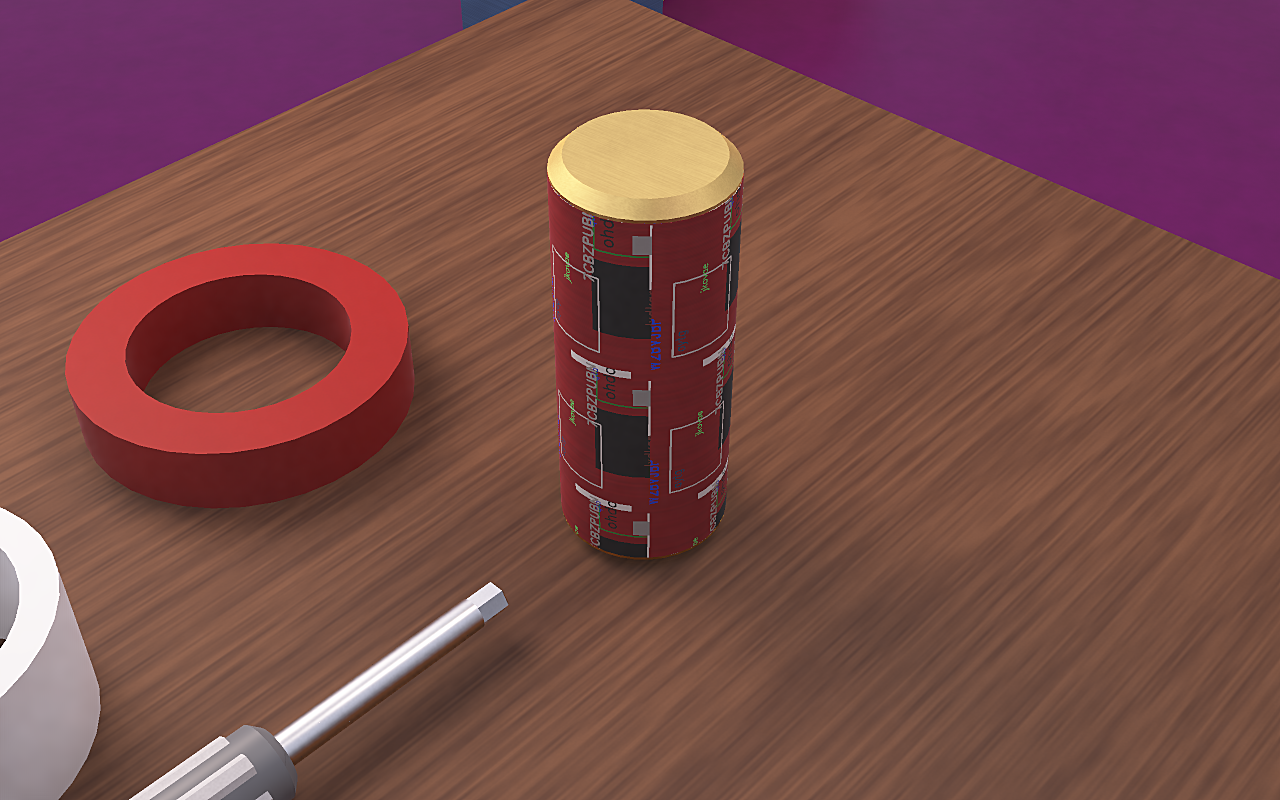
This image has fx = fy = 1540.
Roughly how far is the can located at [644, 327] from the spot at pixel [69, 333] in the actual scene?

approximately 26.0 cm

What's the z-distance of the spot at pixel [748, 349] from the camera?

approximately 56.1 cm

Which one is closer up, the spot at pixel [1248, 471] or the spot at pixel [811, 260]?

the spot at pixel [1248, 471]

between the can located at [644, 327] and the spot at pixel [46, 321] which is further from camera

the spot at pixel [46, 321]

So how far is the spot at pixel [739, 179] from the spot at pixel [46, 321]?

approximately 29.9 cm

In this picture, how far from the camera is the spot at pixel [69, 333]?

approximately 56.7 cm

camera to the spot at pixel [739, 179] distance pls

approximately 40.8 cm

